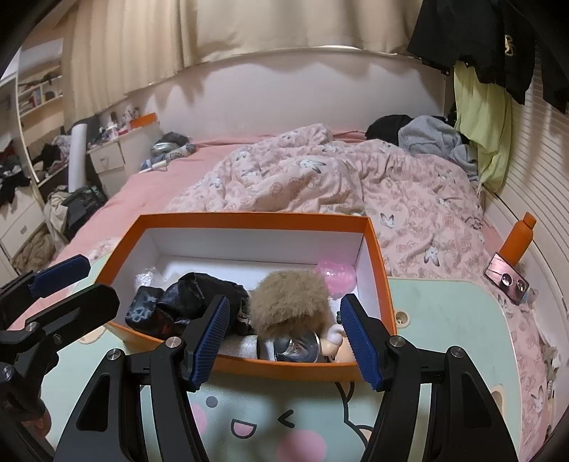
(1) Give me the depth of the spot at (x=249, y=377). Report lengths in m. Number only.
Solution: 0.150
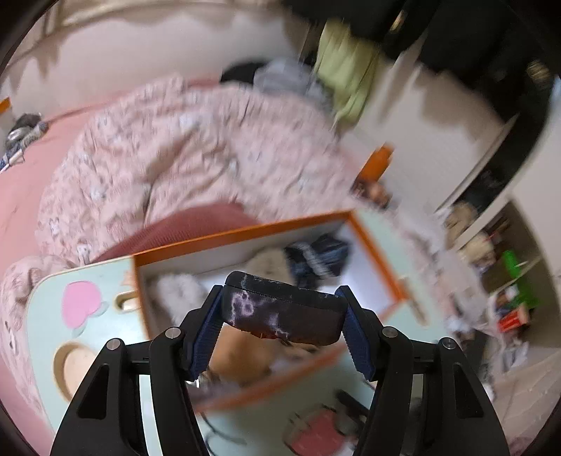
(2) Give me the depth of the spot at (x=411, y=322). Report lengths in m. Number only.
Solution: 0.268
